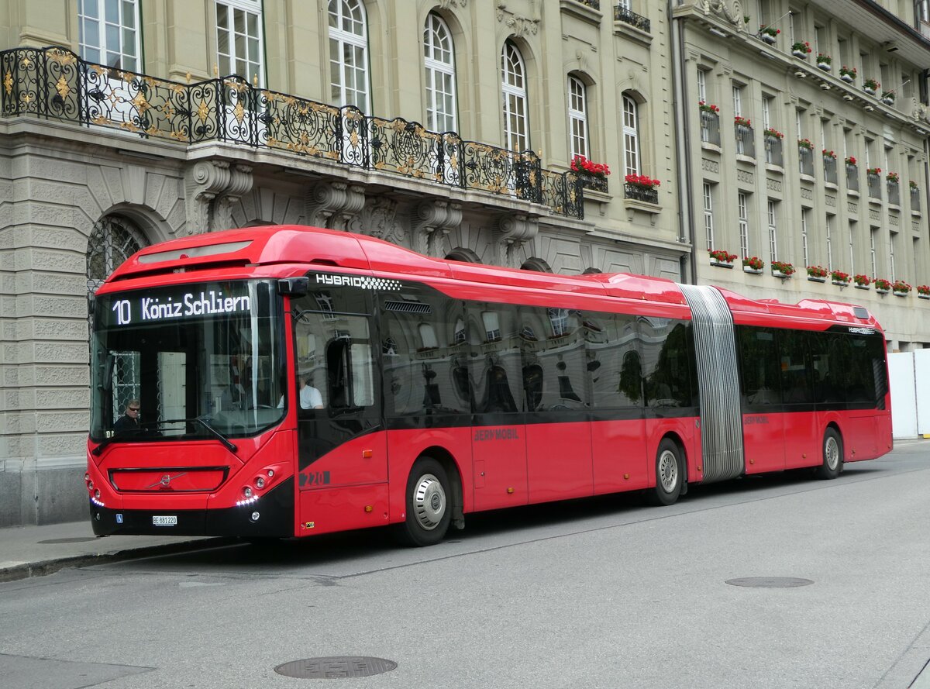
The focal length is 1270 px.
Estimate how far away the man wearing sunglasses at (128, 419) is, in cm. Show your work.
Endpoints: (132, 399), (132, 432)
Real span ≈ 32.0 cm
Apparent span = 432 - 399 = 33 px
Depth = focal length × real span / apparent span = 1270 × 32.0 / 33 = 1231.5 cm
